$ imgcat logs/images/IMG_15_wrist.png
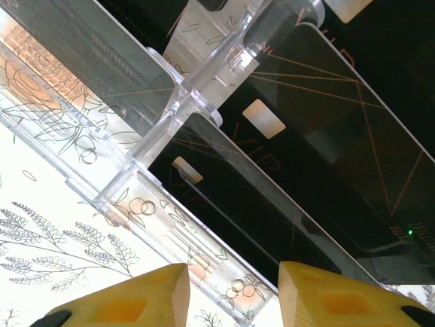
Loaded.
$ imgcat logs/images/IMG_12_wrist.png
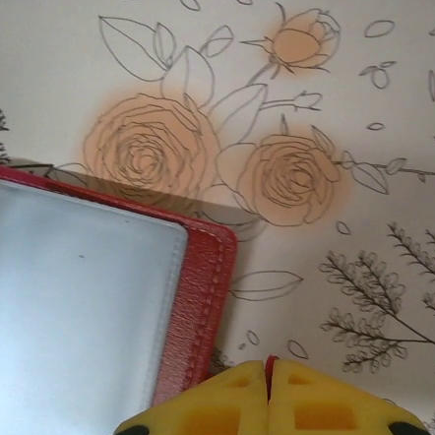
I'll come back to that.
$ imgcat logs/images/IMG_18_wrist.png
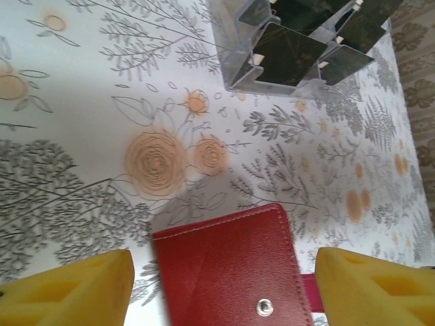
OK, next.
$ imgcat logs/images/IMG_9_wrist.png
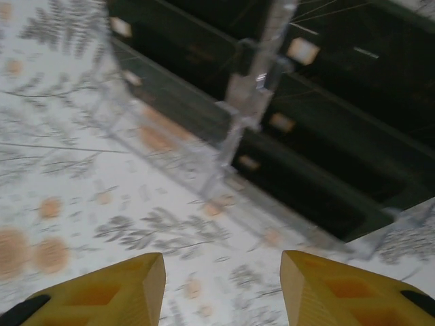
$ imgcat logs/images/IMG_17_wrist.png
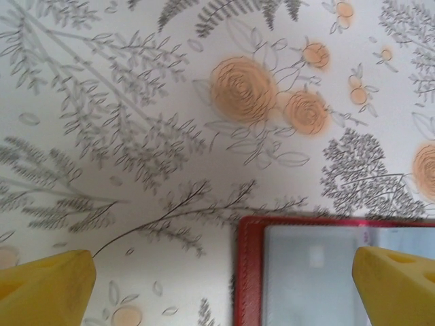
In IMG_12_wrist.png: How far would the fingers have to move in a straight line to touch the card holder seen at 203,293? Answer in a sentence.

The card holder seen at 203,293 is 3.0 centimeters away.

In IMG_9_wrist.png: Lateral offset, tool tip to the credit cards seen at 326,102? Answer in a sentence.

I'd say 4.7 centimeters right.

